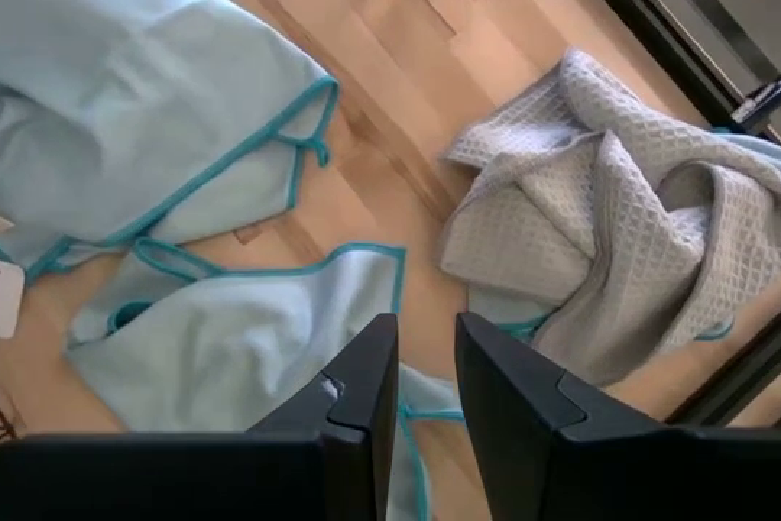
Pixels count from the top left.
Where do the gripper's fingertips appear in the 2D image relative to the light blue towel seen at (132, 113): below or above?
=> Below.
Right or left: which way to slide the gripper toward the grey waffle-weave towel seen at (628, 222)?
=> right
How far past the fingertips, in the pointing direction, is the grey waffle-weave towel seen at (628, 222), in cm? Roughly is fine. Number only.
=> 17
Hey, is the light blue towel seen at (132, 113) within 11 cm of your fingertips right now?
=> No.
